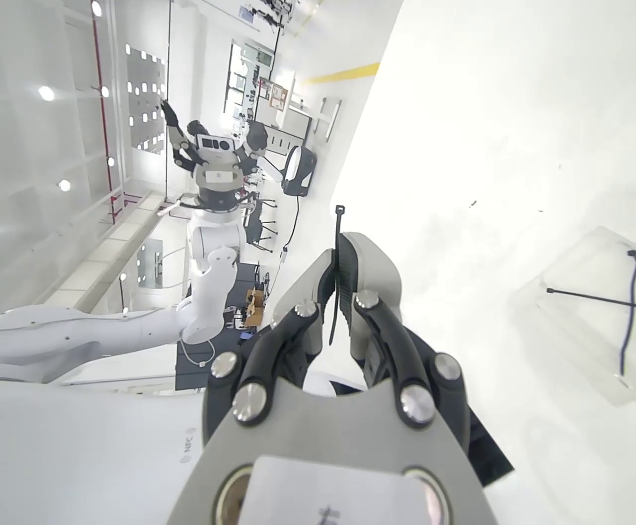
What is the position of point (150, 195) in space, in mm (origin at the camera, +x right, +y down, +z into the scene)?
(-5523, -1493, 6531)

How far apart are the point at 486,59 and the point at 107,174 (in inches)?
329.86

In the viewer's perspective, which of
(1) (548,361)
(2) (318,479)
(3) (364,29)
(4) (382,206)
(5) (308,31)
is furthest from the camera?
(5) (308,31)

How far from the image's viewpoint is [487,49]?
32.1 centimetres

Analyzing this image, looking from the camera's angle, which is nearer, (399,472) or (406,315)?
(399,472)

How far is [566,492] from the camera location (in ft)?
0.62

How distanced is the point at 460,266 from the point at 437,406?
0.29m

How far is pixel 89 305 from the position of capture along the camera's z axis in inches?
185.21

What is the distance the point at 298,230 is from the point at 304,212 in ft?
1.00

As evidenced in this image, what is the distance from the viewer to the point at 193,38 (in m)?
5.25

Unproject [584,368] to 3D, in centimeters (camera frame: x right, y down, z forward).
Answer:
(21.6, 10.7, 19.3)

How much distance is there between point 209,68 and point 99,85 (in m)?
2.45

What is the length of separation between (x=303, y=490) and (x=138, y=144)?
8531 millimetres

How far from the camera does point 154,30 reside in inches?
198.71

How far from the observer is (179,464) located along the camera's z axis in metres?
0.28

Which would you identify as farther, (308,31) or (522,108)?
(308,31)

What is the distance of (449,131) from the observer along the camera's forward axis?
358 millimetres

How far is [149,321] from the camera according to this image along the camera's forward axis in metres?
0.47

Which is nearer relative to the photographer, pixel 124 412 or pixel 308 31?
pixel 124 412

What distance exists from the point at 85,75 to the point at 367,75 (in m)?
6.54

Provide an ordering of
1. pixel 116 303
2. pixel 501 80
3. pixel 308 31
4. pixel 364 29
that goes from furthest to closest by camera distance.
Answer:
pixel 116 303, pixel 308 31, pixel 364 29, pixel 501 80

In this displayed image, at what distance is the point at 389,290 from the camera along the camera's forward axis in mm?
99

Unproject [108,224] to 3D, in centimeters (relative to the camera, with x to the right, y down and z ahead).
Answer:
(-620.7, -56.2, 599.5)
